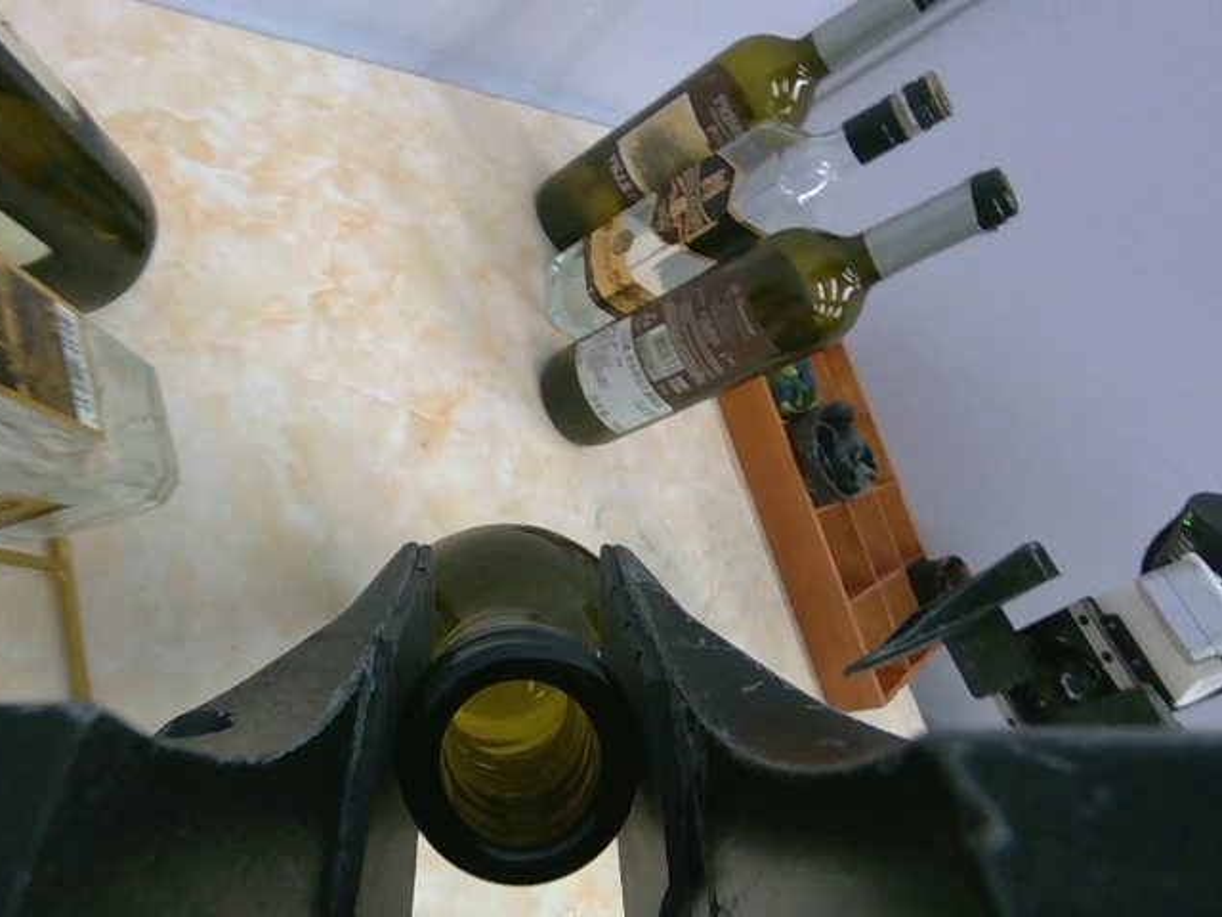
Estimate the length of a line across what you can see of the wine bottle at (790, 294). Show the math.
Actual span ≈ 29.1 cm
Edges: (550, 415), (1009, 186)
Span in the image = √((1009 − 550)² + (415 − 186)²) = 513 px
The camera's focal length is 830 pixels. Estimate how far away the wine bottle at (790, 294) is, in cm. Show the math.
Depth = focal length × actual span ÷ span in the image = 830 × 29.1 ÷ 513 = 47.1 cm
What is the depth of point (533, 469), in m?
0.538
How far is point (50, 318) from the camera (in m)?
0.238
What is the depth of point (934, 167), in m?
0.852
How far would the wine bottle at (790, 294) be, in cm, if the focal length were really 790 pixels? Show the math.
Depth = focal length × actual span ÷ span in the image = 790 × 29.1 ÷ 513 = 44.8 cm
